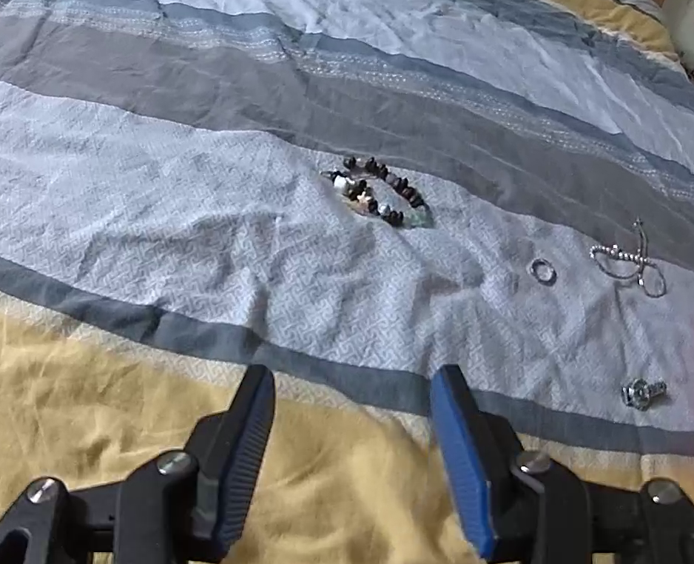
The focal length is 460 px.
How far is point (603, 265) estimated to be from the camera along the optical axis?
362 mm

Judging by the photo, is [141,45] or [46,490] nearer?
[46,490]

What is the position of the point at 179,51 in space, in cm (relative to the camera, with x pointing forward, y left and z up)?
(43.0, 18.6, 25.1)

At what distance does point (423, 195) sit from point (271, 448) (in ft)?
0.749

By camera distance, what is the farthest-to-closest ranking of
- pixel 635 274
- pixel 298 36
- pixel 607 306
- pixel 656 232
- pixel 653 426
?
pixel 298 36 → pixel 656 232 → pixel 635 274 → pixel 607 306 → pixel 653 426

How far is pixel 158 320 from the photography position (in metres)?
0.250

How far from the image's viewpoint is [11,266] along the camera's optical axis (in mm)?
240

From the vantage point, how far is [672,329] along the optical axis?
333 millimetres

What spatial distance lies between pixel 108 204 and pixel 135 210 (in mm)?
22

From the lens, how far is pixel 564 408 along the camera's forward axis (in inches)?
10.68

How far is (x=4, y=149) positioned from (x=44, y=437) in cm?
25.3

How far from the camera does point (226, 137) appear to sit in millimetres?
353

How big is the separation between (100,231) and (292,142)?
0.568ft

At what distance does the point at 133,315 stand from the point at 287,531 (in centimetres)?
14.8

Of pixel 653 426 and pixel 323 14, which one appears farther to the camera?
pixel 323 14

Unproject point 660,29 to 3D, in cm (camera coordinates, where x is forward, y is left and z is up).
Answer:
(103.6, -101.2, 79.9)

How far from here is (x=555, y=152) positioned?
459 millimetres

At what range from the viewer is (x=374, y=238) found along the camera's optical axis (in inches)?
12.51

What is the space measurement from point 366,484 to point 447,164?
0.280m

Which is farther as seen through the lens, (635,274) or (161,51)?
(161,51)

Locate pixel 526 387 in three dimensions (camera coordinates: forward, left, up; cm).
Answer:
(27.4, -11.6, -7.0)

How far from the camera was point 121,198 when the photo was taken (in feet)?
0.960

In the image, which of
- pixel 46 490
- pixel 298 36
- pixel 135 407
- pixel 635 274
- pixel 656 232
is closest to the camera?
pixel 46 490
